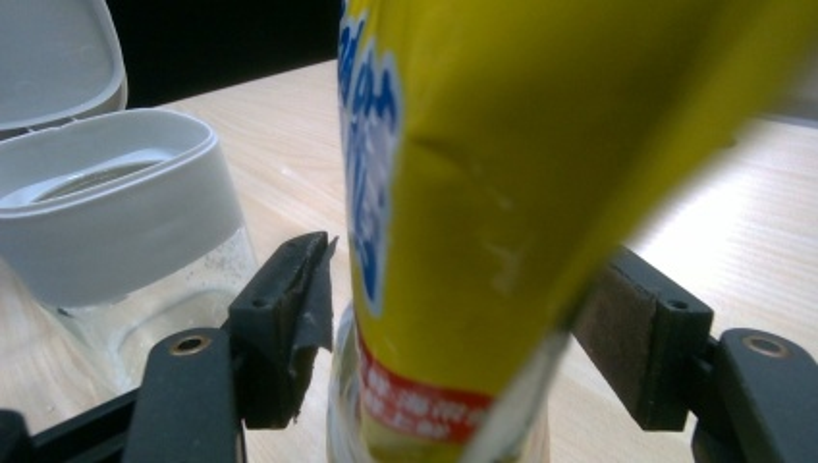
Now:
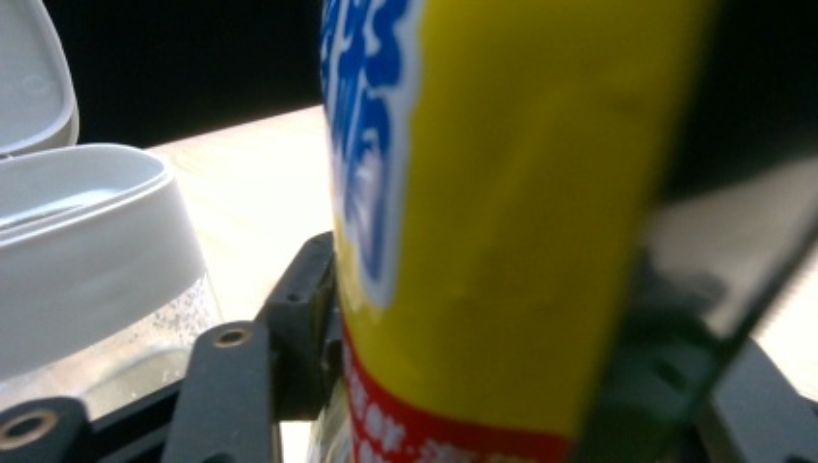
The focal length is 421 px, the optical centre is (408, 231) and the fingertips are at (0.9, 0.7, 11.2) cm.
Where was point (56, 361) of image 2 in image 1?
[131, 292]
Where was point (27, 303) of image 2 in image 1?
[114, 244]
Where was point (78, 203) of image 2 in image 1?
[133, 161]
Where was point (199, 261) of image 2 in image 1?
[239, 214]
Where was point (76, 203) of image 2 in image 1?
[132, 161]
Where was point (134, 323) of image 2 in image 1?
[190, 263]
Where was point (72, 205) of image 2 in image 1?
[129, 163]
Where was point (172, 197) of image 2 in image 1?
[218, 159]
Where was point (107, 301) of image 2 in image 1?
[170, 245]
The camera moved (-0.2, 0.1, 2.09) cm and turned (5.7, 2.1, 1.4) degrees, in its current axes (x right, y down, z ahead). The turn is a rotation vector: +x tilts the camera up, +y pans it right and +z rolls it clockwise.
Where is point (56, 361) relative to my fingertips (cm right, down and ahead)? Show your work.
Same point in image 1: (131, 292)
Lens distortion: small
Corrected for the turn = (131, 292) rotated by (-5.7, -2.1, -1.4) degrees = (104, 345)
Disparity in x = 104 - 56 = 48 px
Pixels from centre = 104 - 408 = -304 px
Depth = (focal length · move right - pixels from centre · move ahead) / disparity = (421 · (-0.2) - (-304) · 2.09) / 48 = (-84.2 - (-635.36)) / 48 = 551.16 / 48 = 11.5 cm
Right of the camera = (x - centre x) · depth / focal length = (56 - 408) · 11.5 / 421 = -9.6 cm
Down from the camera = (y - centre y) · depth / focal length = (361 - 231) · 11.5 / 421 = 3.6 cm
From the fingertips = (right, down, depth) - fingertips = (-9.6, 3.6, 11.5) - (0.9, 0.7, 11.2) = (-10.5, 2.9, 0.3) cm
Between the fingers? no
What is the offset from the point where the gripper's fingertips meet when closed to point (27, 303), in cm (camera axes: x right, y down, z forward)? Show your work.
Same point in image 1: (114, 244)
Lens distortion: small
Corrected for the turn = (114, 244) rotated by (-5.7, -2.1, -1.4) degrees = (89, 295)
Disparity in x = 89 - 27 = 62 px
Pixels from centre = 89 - 408 = -319 px
Depth = (focal length · move right - pixels from centre · move ahead) / disparity = (421 · (-0.2) - (-319) · 2.09) / 62 = (-84.2 - (-666.71)) / 62 = 582.51 / 62 = 9.4 cm
Right of the camera = (x - centre x) · depth / focal length = (27 - 408) · 9.4 / 421 = -8.5 cm
Down from the camera = (y - centre y) · depth / focal length = (303 - 231) · 9.4 / 421 = 1.6 cm
From the fingertips = (right, down, depth) - fingertips = (-8.5, 1.6, 9.4) - (0.9, 0.7, 11.2) = (-9.4, 0.9, -1.8) cm
Between the fingers? no
